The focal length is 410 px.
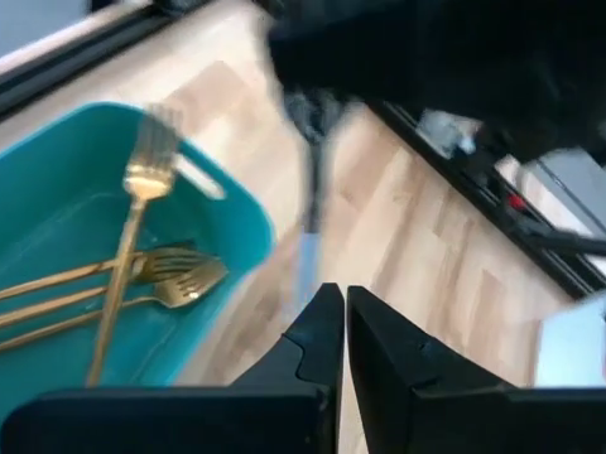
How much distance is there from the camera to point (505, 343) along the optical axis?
0.47m

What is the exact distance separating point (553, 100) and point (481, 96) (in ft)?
0.06

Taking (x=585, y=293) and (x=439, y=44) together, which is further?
(x=585, y=293)

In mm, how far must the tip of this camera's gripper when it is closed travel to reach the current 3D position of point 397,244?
349

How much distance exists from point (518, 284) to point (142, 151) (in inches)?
18.97

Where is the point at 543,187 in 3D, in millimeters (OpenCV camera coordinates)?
(396, -65, 666)

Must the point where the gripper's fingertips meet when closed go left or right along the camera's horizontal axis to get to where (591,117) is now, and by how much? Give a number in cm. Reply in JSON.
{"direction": "right", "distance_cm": 5.7}

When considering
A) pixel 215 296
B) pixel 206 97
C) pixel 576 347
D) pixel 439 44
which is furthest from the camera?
pixel 576 347

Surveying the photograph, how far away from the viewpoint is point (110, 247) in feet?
0.95

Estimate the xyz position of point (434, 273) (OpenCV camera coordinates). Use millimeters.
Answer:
(148, 52, 457)

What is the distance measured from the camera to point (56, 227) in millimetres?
279

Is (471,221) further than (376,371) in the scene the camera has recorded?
Yes

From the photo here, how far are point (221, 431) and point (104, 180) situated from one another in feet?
1.00

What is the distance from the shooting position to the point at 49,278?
231 mm

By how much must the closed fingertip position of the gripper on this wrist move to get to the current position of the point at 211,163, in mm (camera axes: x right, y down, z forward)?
(-73, -63, 169)

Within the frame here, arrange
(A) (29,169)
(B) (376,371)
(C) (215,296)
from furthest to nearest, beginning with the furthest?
(C) (215,296)
(A) (29,169)
(B) (376,371)

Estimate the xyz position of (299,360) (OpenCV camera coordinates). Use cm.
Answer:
(-0.1, 2.1, 6.5)

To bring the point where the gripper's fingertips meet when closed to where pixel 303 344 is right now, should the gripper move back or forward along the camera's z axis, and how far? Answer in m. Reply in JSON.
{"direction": "back", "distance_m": 0.039}

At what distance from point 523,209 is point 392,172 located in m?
0.22

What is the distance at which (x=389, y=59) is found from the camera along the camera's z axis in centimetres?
9.8

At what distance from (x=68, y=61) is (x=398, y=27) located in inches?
12.94

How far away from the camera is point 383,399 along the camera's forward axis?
72 millimetres

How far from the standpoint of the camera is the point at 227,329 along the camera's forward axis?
31.3cm

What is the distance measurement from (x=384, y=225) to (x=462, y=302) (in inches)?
5.03

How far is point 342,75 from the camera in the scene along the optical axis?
0.10 m

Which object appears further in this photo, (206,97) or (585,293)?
(585,293)

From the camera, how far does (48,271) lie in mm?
266
